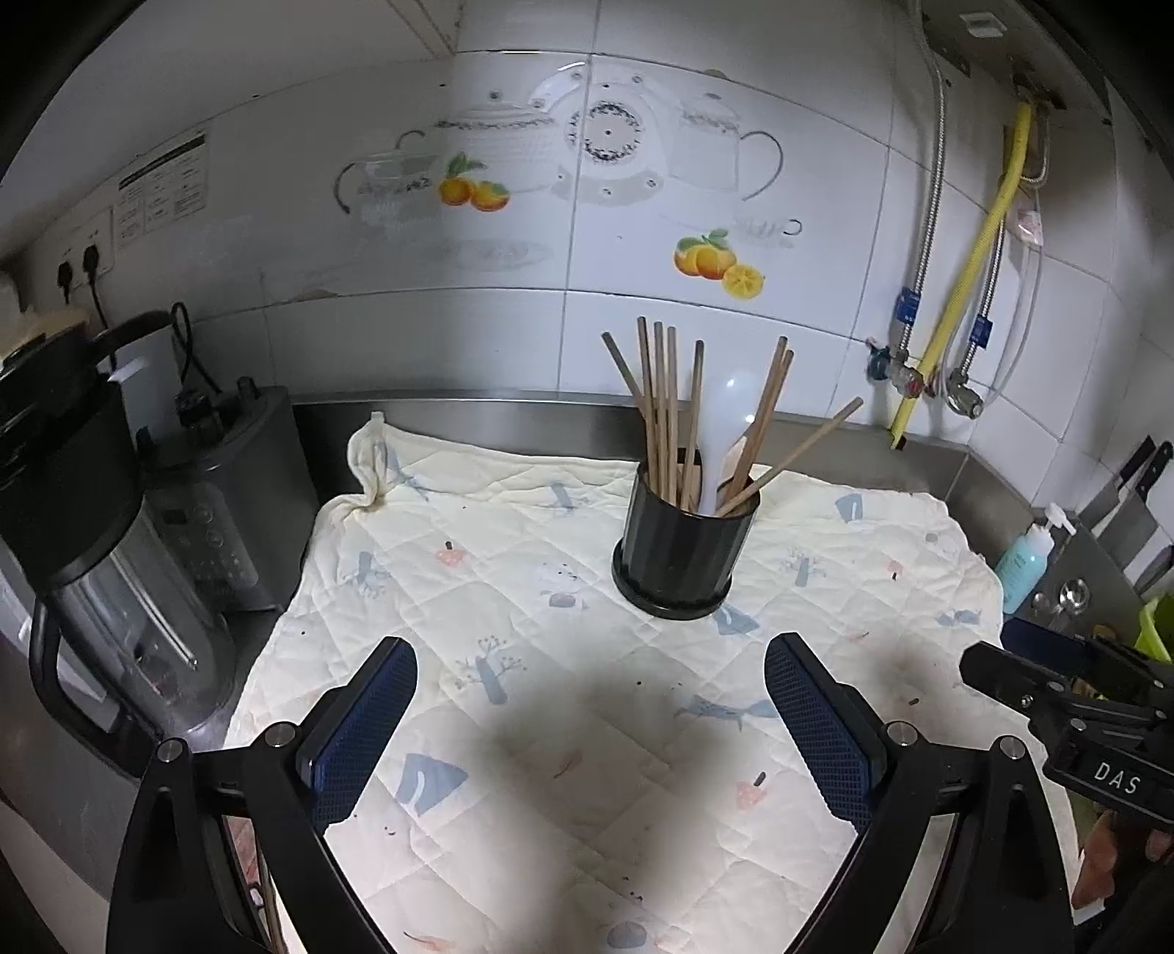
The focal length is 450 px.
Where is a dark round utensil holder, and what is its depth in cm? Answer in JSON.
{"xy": [674, 561], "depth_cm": 35.0}
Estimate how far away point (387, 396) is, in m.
0.424
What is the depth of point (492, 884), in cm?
19.3
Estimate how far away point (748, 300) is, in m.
0.415
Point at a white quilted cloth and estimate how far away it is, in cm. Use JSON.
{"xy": [593, 776], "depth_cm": 26.2}
